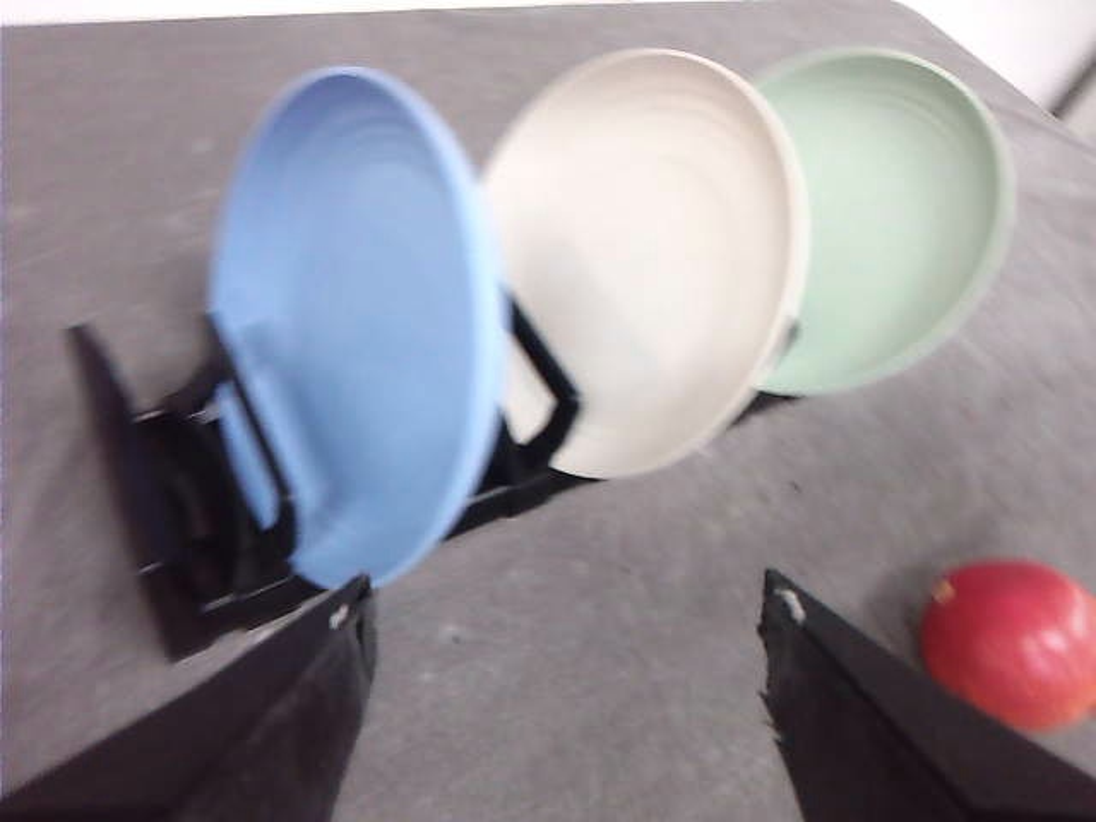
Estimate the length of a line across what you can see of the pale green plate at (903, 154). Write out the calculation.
True span ~ 18.5 cm
Opposite edges: (885, 51), (891, 371)
Apparent span = sqrt((891 - 885)**2 + (371 - 51)**2) = 320 px
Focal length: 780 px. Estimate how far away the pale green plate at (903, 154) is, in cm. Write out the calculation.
Distance = focal length * true span / apparent span = 780 * 18.5 / 320 = 45.1 cm
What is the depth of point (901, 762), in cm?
8.2
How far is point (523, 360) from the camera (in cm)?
42.4
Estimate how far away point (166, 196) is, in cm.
49.2
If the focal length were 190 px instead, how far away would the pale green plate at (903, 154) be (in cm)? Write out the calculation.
Distance = focal length * true span / apparent span = 190 * 18.5 / 320 = 11.0 cm
